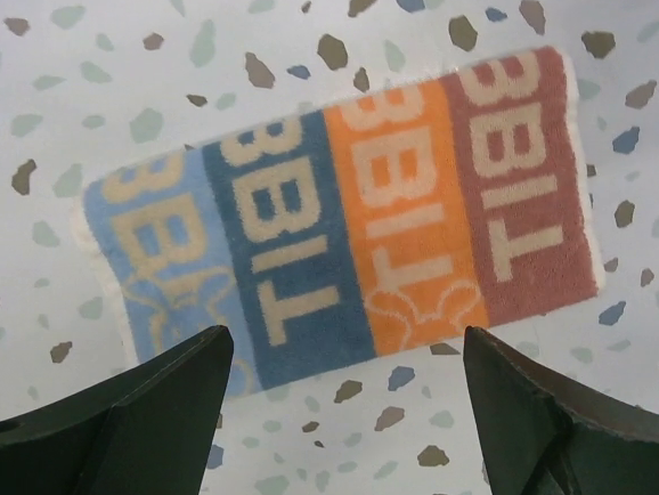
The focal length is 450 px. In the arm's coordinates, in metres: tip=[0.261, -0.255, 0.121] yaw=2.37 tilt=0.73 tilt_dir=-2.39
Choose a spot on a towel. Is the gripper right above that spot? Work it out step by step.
Towel: at (360, 229)
Where the gripper would land: (343, 291)
Offset right in the picture: about 0.009 m
Offset up in the picture: about 0.032 m
Picture right, in the arm's axes = (cos(yaw), sin(yaw)) = (cos(2.37), sin(2.37)) = (-0.717, 0.697)
Picture up, in the arm's axes = (-sin(yaw), cos(yaw)) = (-0.697, -0.717)
Move = offset right * picture right + offset up * picture up = 0.009 * (-0.717, 0.697) + 0.032 * (-0.697, -0.717) = (-0.029, -0.017) m
Goal = tip + move = (0.261, -0.255) + (-0.029, -0.017) = (0.232, -0.272) m
Distance to move = sqrt((-0.029)^2 + (-0.017)^2) = 0.034 m
Lined up (within 0.02 m)? 0.034 >= 0.02, so no
